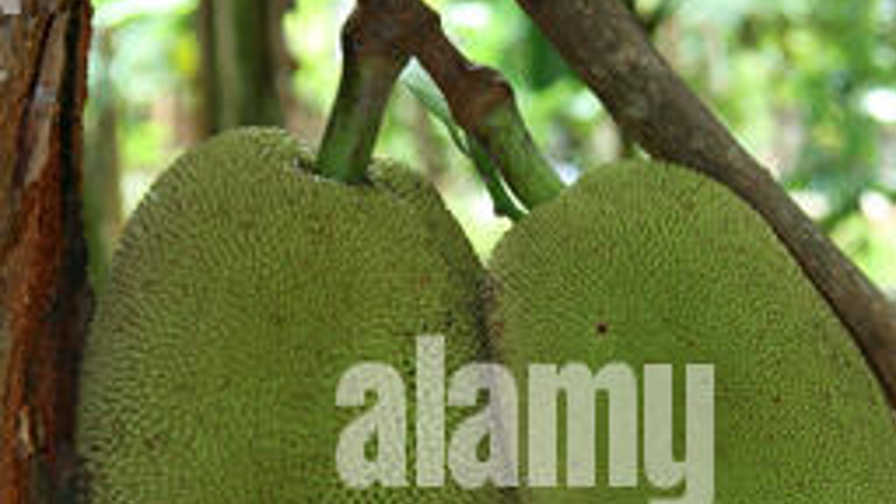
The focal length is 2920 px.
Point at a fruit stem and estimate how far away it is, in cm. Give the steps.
Pixel: (358, 113)
Endpoints: (337, 180), (376, 54)
Size in pixels = sqrt((376 - 337)^2 + (180 - 54)^2) = 132 px
Physical size ≈ 6.6 cm
Depth = focal length * physical size / size in pixels = 2920 * 6.6 / 132 = 146.0 cm
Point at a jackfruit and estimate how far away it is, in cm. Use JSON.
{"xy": [253, 502], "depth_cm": 140.5}
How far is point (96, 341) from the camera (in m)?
1.412
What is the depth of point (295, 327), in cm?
141.1
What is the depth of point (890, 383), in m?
1.423
